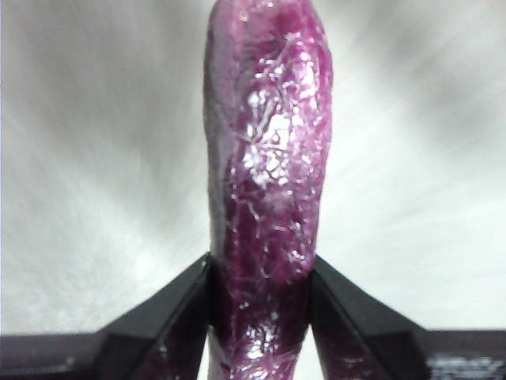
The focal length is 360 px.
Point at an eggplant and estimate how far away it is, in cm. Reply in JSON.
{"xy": [267, 62], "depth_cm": 8.9}
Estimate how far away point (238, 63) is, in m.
0.089
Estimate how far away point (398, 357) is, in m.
0.063
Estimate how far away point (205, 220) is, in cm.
24.6
